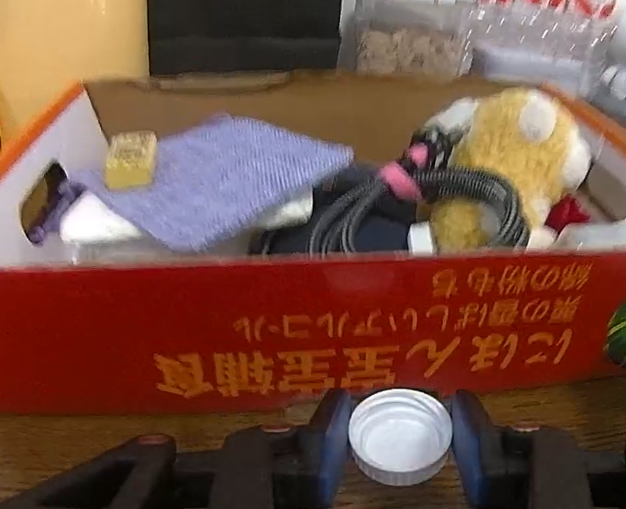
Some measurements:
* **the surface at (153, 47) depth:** 20 in
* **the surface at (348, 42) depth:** 21 in
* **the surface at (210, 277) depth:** 7 in
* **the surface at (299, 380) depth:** 8 in
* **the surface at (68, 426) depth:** 8 in
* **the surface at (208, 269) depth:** 7 in
